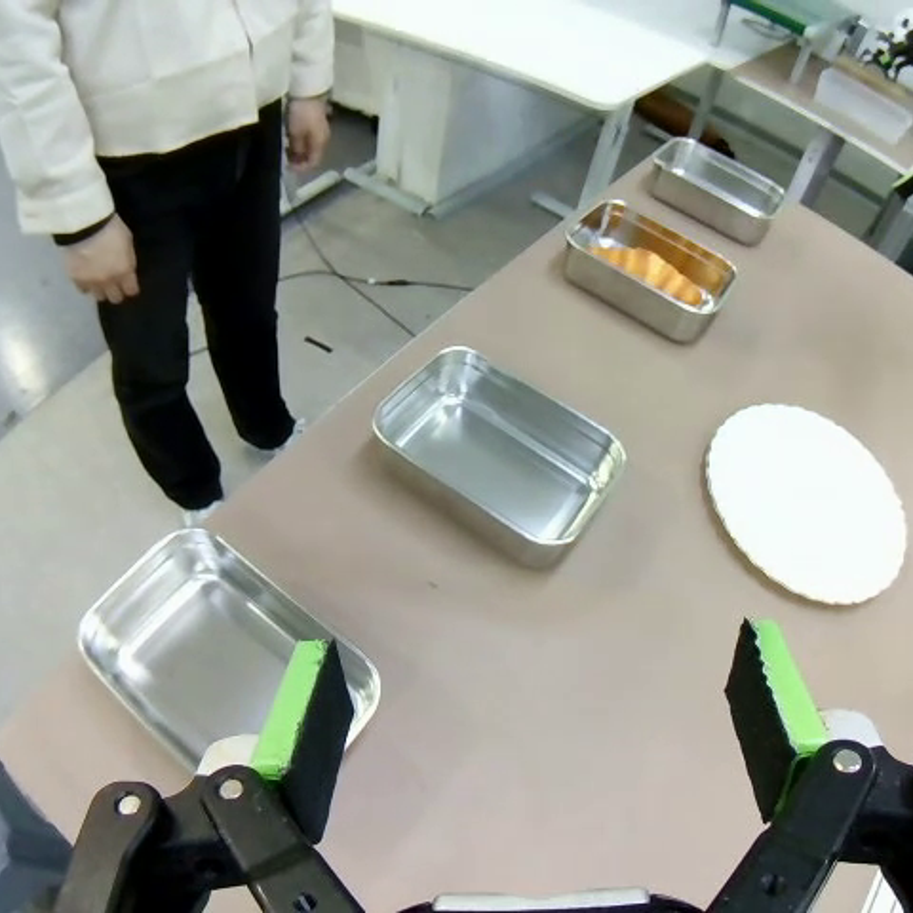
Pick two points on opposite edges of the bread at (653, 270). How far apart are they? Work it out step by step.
Physical size ≈ 11.6 cm
Endpoints: (613, 247), (702, 298)
Size in pixels = √((702 − 613)² + (298 − 247)²) = 103 px
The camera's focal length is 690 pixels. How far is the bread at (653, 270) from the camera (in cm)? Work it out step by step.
Depth = focal length × physical size ÷ size in pixels = 690 × 11.6 ÷ 103 = 77.7 cm
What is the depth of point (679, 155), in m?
0.926
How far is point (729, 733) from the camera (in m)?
0.477
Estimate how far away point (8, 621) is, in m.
1.252
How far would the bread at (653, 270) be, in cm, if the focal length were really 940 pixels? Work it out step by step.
Depth = focal length × physical size ÷ size in pixels = 940 × 11.6 ÷ 103 = 105.9 cm
